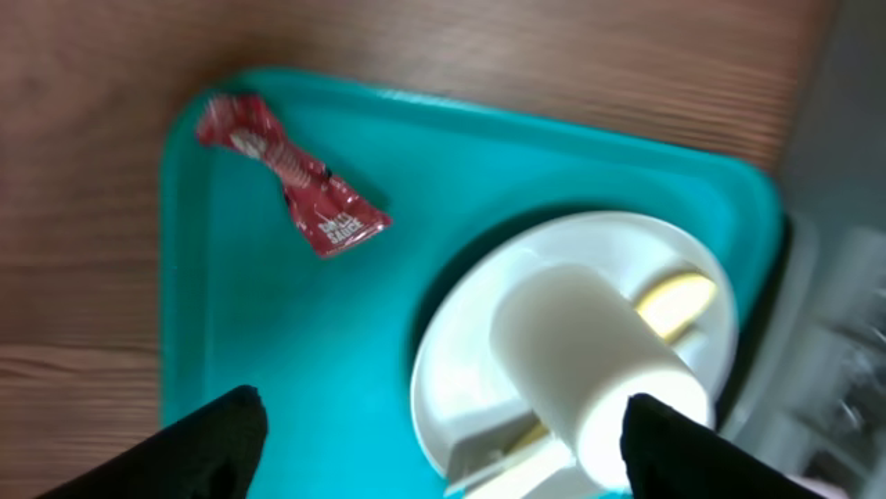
Where does the red wrapper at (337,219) sit, left or right, with respect to the gripper?
Options: right | left
Answer:
left
What's the left-right separation from the fingertips to the white plate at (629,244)?
Options: 9.7 cm to the left | 9.7 cm to the right
Answer:
9.7 cm to the right
What's the along-axis gap between the gripper tips and the white plate?
Options: 25.8 cm | 14.1 cm
Answer:
14.1 cm
how far do I still have to push forward to be even with the red wrapper
Options: 10.9 cm | 21.4 cm | 5.6 cm | 2.9 cm
Answer:
10.9 cm
